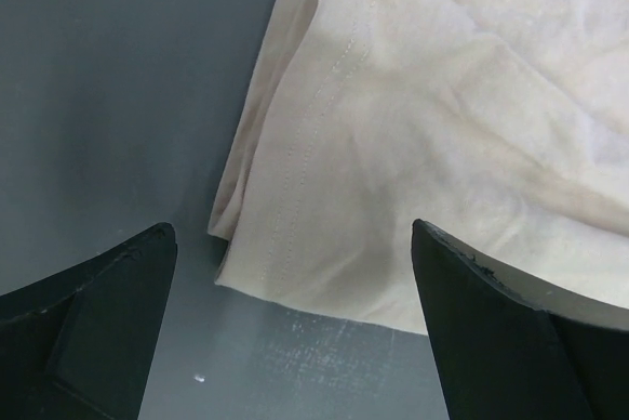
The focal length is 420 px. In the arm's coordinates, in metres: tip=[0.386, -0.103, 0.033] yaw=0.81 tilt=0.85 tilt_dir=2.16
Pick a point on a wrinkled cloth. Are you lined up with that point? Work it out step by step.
Wrinkled cloth: pixel (440, 79)
Going straight down, the gripper lands at: (283, 226)
Gap right in the image ≈ 0.064 m
Gap up in the image ≈ 0.059 m
Image right, in the arm's axes = (cos(yaw), sin(yaw)) = (cos(0.81), sin(0.81)) = (0.689, 0.724)
Image up, in the arm's axes = (-sin(yaw), cos(yaw)) = (-0.724, 0.689)
Move = gap right × image right + gap up × image up = 0.064 × (0.689, 0.724) + 0.059 × (-0.724, 0.689) = (0.001, 0.087) m
Target = tip + move = (0.386, -0.103) + (0.001, 0.087) = (0.387, -0.016) m
Length of the move = √(0.001² + 0.087²) = 0.087 m
Lined up (within 0.02 m)? 0.087 ≥ 0.02, so no
